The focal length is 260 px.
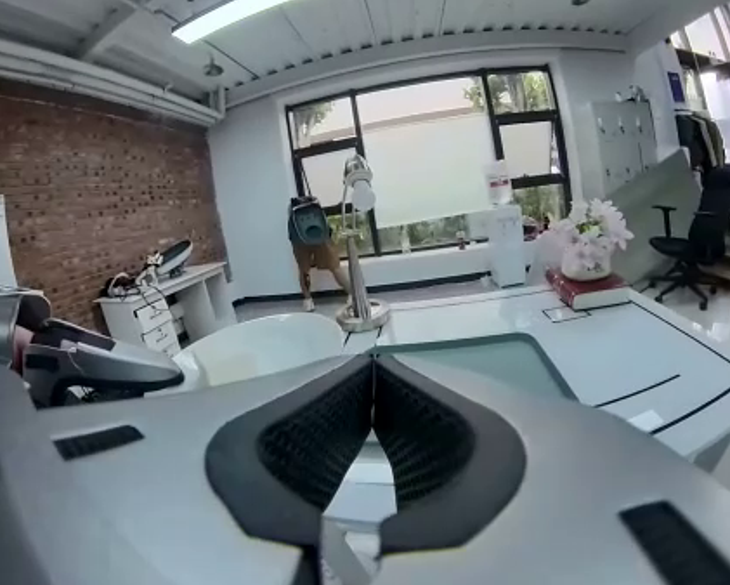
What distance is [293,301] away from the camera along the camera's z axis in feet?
11.017

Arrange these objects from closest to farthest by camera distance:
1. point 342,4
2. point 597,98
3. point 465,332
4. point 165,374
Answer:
point 165,374 → point 465,332 → point 342,4 → point 597,98

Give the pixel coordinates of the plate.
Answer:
[255,348]

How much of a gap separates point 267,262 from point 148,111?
230.3 cm

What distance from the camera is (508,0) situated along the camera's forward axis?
125.0cm

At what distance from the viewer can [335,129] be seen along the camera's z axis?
112.90 inches

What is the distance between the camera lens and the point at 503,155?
2.598m

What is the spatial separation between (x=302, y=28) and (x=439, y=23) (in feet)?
4.654

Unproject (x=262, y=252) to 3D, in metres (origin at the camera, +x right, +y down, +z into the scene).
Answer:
(-1.350, -0.488, 3.301)

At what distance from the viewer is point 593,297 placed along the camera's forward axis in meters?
0.484

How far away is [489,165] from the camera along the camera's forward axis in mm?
2228

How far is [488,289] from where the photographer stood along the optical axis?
260.8 centimetres

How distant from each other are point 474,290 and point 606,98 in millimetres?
2953

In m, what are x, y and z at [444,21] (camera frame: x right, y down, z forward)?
(0.798, -2.674, 1.661)

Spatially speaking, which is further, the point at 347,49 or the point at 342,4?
the point at 347,49

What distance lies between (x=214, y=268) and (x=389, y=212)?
209.1 cm

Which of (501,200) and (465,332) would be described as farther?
(501,200)

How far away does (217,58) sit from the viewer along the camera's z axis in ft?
5.918
